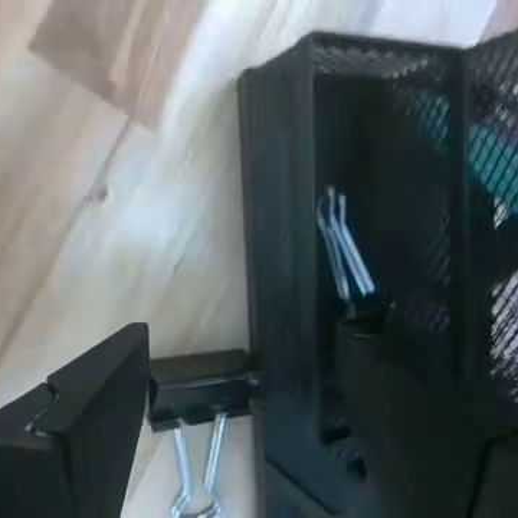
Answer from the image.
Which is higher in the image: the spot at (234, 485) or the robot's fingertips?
The robot's fingertips are higher in the image.
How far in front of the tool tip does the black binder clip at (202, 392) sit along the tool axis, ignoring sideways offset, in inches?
The black binder clip at (202, 392) is 0.8 inches ahead.
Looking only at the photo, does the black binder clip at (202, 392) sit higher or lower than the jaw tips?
In the photo, the black binder clip at (202, 392) appears lower than the jaw tips.
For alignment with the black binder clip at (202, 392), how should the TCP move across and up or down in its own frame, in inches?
The alignment correction needed for the black binder clip at (202, 392) in the gripper's own frame is 0.4 inches to the left and 1.2 inches down.
